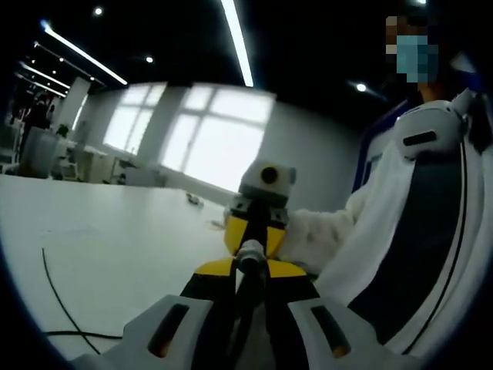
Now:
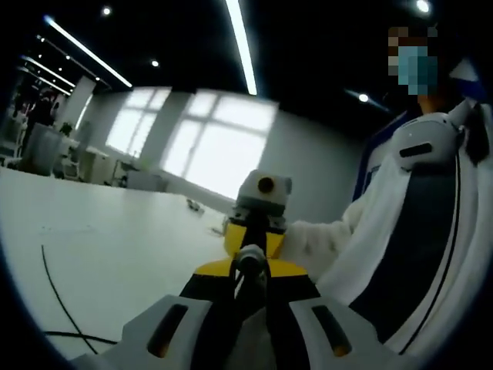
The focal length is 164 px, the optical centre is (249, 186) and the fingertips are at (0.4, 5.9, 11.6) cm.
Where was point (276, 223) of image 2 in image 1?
[277, 216]
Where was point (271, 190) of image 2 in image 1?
[275, 181]
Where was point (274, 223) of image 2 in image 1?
[276, 216]
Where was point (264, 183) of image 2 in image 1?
[267, 173]
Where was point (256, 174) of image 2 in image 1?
[258, 164]
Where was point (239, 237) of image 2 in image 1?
[240, 230]
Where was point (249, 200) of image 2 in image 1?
[252, 190]
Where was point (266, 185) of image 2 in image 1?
[270, 175]
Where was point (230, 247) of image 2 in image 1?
[231, 241]
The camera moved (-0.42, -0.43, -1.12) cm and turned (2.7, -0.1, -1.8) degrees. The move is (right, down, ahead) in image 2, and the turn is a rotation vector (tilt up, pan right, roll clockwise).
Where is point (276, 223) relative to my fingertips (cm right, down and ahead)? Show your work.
Same point in image 1: (277, 216)
Lens distortion: small
Corrected for the turn = (277, 216) rotated by (-2.7, 0.1, 1.8) degrees = (276, 225)
Shift in y = 225 - 223 = 2 px, too small to triangulate
Estimated depth ≈ 21.7 cm
Right of the camera ≈ 3.7 cm
Down from the camera ≈ 5.2 cm
Offset = (right, down, depth) - fingertips = (3.7, 5.2, 21.7) - (0.4, 5.9, 11.6) = (3.3, -0.7, 10.1) cm
Is that point where the fingertips would close? no
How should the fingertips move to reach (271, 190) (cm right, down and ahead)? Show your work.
Same point in image 1: (275, 181)
Lens distortion: small
Corrected for the turn = (275, 181) rotated by (-2.7, 0.1, 1.8) degrees = (275, 190)
Shift in x = 275 - 271 = 4 px, too small to triangulate
Estimated depth ≈ 25.0 cm
Right of the camera ≈ 3.5 cm
Down from the camera ≈ 0.7 cm
Offset = (right, down, depth) - fingertips = (3.5, 0.7, 25.0) - (0.4, 5.9, 11.6) = (3.1, -5.2, 13.4) cm
Is that point where the fingertips would close? no
